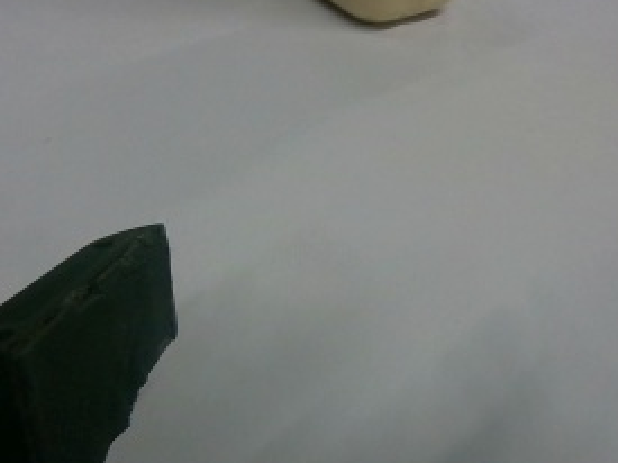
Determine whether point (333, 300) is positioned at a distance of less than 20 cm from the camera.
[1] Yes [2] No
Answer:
[1]
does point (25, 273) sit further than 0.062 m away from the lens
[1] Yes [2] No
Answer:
[1]
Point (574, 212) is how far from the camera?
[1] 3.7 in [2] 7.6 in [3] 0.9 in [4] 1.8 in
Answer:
[2]
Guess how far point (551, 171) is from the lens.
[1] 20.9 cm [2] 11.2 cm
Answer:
[1]
